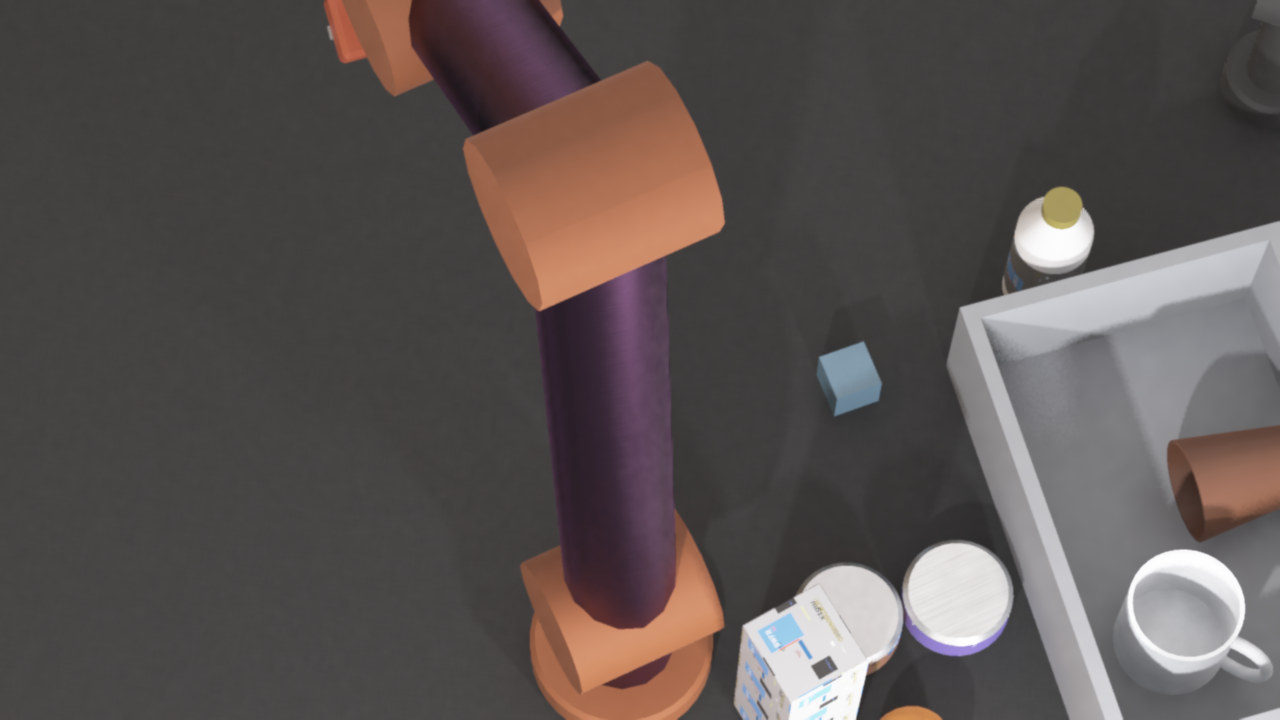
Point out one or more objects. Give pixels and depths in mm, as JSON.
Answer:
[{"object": "bottle", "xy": [1049, 242], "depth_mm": 2769}, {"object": "can", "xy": [956, 597], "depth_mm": 2761}]

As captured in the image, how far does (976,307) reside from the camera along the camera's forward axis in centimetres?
275.9

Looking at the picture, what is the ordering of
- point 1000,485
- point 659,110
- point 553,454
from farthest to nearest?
point 1000,485, point 553,454, point 659,110

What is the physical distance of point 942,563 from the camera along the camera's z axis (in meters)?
2.771

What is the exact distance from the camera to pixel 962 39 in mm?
2978

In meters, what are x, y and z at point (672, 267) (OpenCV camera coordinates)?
(0.026, -0.074, 2.900)

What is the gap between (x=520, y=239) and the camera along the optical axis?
2023mm

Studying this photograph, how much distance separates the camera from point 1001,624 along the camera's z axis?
9.045 feet

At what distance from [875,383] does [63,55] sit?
0.725m

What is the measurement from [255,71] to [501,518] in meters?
0.440

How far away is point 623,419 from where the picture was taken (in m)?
2.274

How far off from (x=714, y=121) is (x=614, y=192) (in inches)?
36.77

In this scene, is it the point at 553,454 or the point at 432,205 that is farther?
the point at 432,205

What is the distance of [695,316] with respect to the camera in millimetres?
2884

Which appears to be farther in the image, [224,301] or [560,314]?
[224,301]

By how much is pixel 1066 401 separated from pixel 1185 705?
0.262m

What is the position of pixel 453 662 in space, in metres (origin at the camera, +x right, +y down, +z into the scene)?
(-0.144, 0.233, 2.775)

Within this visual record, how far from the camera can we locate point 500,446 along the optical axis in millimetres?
2841
